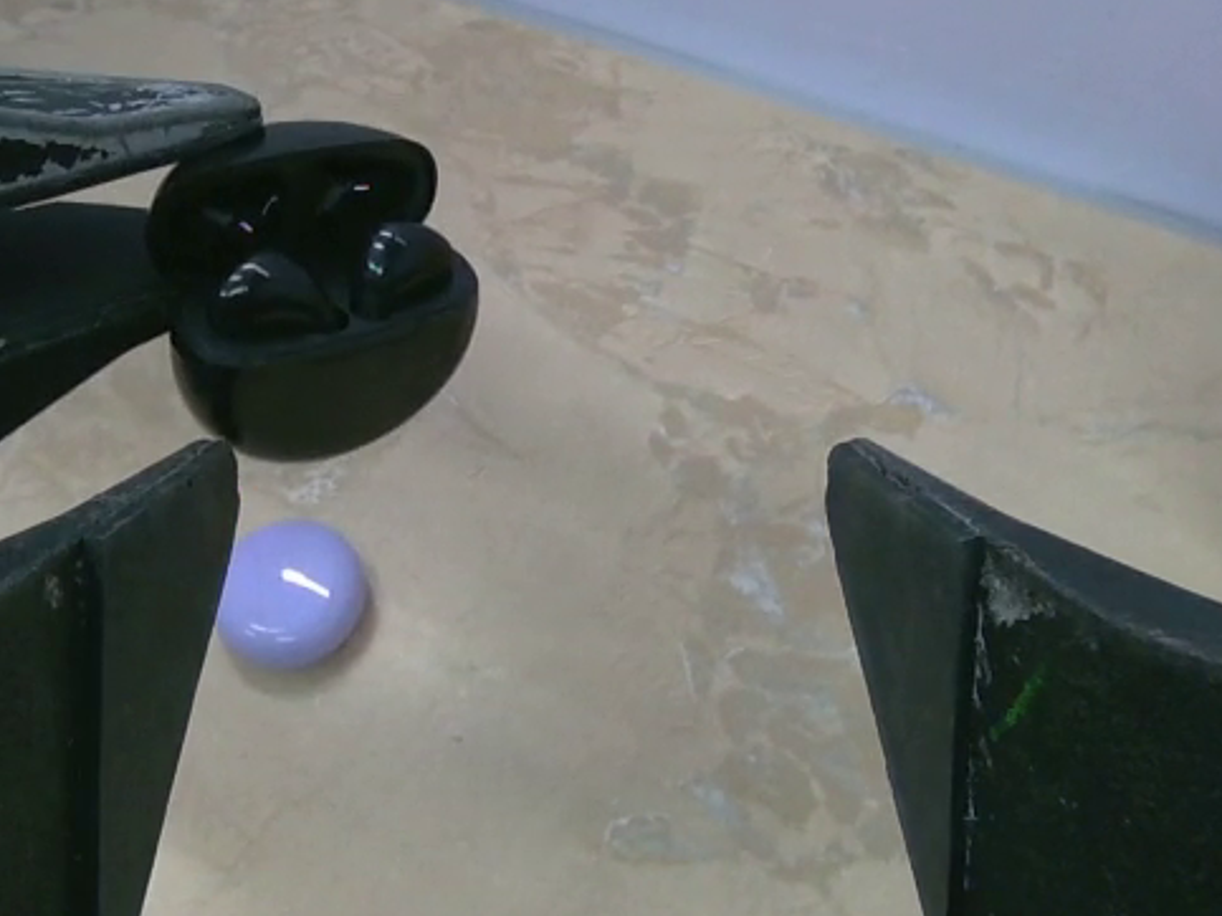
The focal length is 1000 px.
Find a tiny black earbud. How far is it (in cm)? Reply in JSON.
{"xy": [406, 256], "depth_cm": 15.8}
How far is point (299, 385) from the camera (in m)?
0.15
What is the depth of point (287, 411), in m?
0.15
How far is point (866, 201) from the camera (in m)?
0.44
